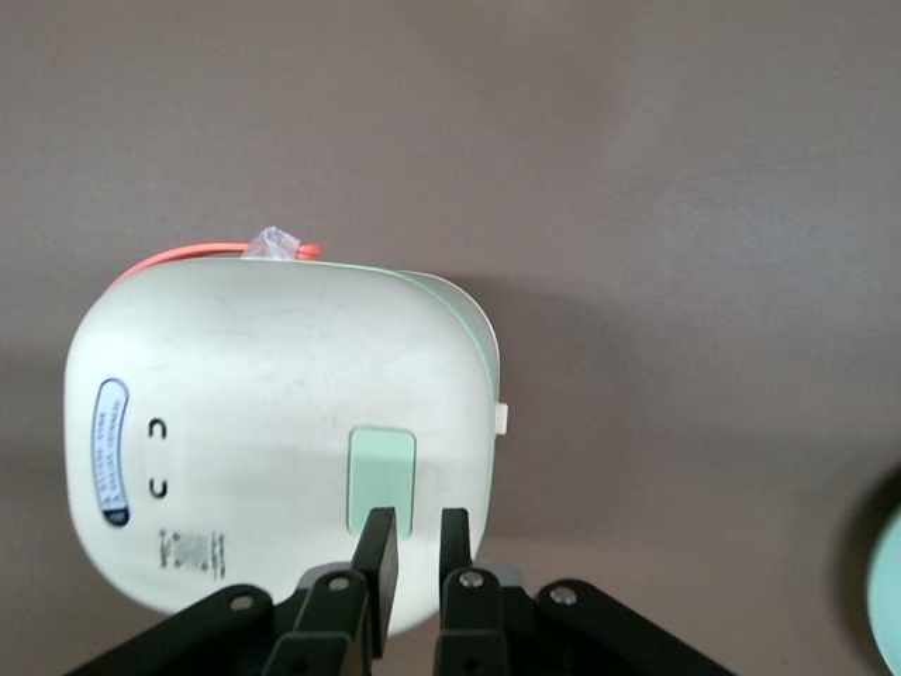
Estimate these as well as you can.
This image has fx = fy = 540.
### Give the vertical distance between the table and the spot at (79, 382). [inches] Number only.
6.9

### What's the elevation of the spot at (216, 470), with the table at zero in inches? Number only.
6.9

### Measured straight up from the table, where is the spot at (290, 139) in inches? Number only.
0.0

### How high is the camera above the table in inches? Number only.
14.9

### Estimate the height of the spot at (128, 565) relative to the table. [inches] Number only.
6.8

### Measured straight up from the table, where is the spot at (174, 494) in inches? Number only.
6.9

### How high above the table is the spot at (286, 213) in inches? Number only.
0.0

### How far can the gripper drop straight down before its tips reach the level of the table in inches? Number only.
9.2

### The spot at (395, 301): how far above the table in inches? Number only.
6.4

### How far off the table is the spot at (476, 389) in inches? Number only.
6.2

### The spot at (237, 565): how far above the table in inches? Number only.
6.9

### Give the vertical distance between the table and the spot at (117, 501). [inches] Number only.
6.9

